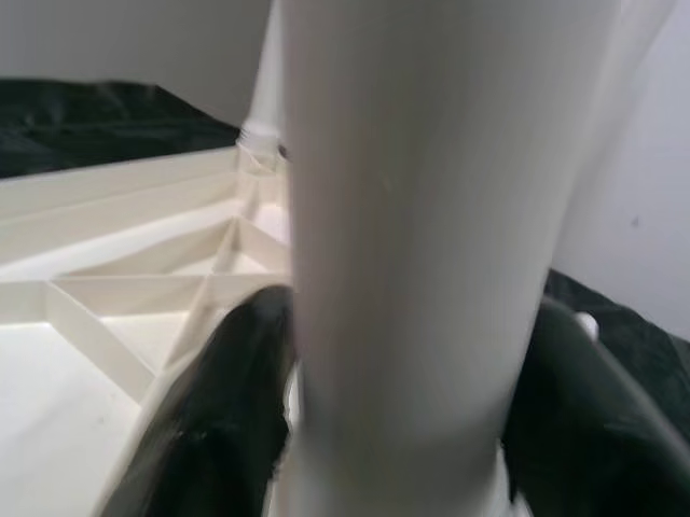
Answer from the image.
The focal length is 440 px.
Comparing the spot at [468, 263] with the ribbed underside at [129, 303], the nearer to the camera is the spot at [468, 263].
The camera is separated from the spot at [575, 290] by 494mm.
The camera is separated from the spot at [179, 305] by 293mm.
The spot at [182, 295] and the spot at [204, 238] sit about 84mm from each other.
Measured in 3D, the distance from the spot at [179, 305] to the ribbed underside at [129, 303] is 31mm.
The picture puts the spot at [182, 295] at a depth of 296mm.
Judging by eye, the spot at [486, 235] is 53mm from the camera.
